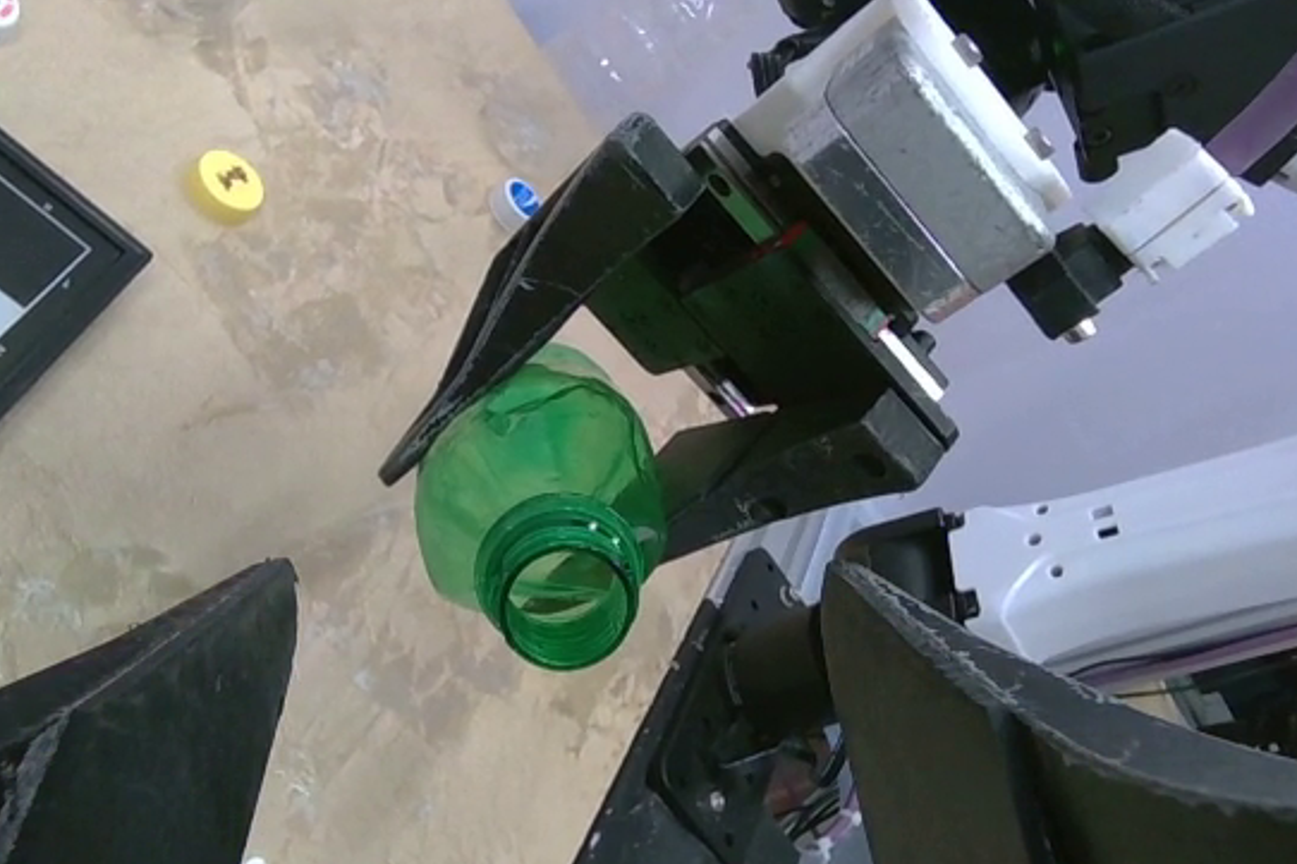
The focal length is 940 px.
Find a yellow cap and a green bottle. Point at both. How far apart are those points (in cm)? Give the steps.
Yellow cap: at (226, 187), depth ~ 38.7 cm
Green bottle: at (539, 510), depth ~ 17.4 cm
Difference across the image ~ 18.7 cm
Depth difference = 38.7 - 17.4 = 21.3 cm
Straight-line distance = sqrt(difference across the image**2 + depth difference**2) = sqrt(18.7**2 + 21.3**2) = 28.3 cm
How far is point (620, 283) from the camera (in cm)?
25.1
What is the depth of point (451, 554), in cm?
20.5
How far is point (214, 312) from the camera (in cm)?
36.8
